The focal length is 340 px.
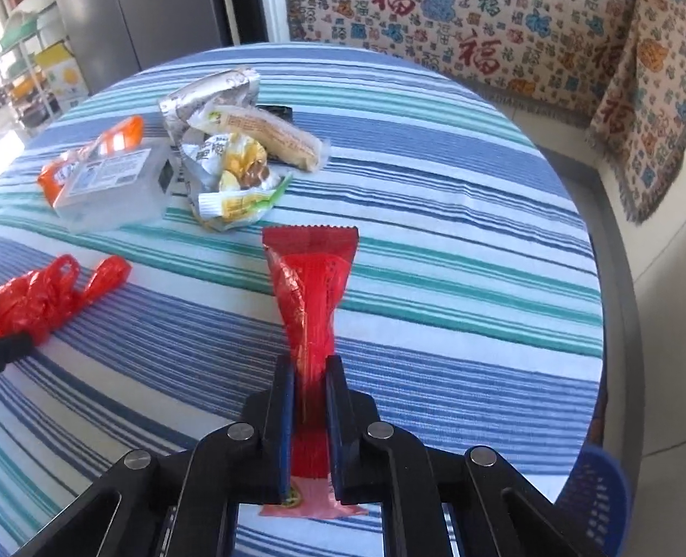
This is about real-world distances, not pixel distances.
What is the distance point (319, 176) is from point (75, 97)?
178.3 cm

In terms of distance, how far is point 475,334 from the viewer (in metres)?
0.157

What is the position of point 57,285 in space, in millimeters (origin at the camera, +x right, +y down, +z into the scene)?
(-154, 4, 134)

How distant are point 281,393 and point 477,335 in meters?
0.108

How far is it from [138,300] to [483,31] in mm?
934

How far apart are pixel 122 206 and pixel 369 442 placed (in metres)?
0.197

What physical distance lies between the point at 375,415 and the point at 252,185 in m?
0.136

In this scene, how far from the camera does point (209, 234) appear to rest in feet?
0.614

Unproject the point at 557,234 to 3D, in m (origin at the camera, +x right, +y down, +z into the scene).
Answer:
(0.150, -0.030, 0.197)

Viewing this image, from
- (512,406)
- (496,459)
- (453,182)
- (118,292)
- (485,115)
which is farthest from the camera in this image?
(485,115)

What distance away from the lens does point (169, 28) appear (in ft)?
2.464

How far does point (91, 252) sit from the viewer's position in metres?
0.180

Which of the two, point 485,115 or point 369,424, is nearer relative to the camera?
point 369,424

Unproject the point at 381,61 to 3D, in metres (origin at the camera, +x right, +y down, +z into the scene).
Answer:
(0.054, -0.263, 0.346)

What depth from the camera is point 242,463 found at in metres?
0.068

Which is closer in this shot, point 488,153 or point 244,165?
point 244,165

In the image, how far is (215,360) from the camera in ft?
0.477

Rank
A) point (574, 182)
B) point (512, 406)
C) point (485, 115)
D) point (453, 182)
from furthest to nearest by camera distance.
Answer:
point (574, 182), point (485, 115), point (453, 182), point (512, 406)

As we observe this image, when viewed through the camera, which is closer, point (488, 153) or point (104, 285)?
point (104, 285)

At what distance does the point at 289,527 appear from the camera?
107 mm

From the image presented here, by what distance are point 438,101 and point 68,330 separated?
0.356m

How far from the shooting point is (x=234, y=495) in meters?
0.061

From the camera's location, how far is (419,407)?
13.8 centimetres
